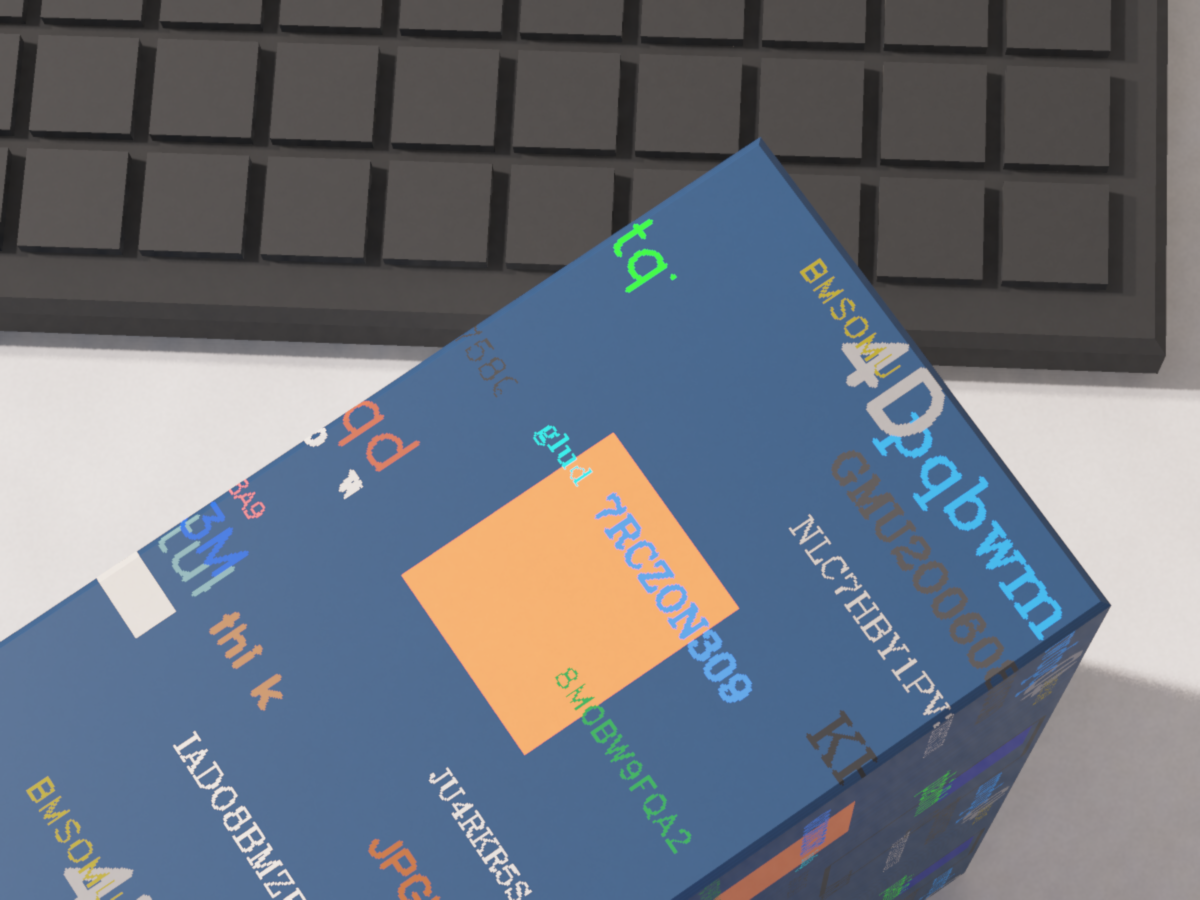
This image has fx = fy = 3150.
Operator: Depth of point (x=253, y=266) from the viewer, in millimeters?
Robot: 489 millimetres.
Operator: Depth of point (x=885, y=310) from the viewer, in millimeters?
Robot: 295 millimetres.
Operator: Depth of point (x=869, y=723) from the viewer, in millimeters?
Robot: 285 millimetres.
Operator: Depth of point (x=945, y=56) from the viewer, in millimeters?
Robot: 493 millimetres.
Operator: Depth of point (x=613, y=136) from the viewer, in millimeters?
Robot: 489 millimetres.
